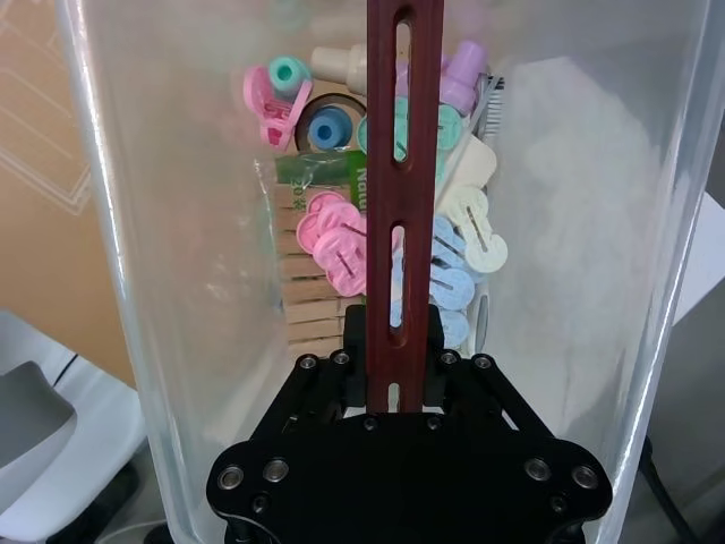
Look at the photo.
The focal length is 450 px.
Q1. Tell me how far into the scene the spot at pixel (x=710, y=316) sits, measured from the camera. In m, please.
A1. 1.087 m

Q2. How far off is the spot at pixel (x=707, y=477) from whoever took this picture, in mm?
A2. 1177 mm

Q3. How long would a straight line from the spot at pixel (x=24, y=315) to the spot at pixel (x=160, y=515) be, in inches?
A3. 36.9 in

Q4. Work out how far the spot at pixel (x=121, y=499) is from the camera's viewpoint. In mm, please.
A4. 1154 mm

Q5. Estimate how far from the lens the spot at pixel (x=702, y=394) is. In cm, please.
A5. 112.7 cm

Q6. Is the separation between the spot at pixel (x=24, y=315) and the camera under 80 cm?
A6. yes

